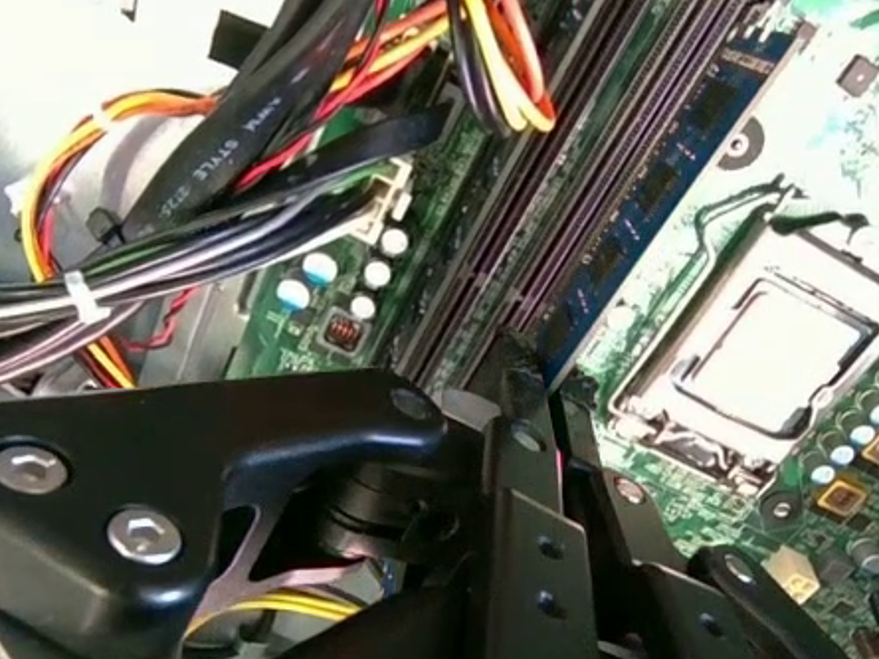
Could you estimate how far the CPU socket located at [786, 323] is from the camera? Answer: About 18.6 centimeters
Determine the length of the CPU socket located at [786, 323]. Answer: About 6.6 centimeters
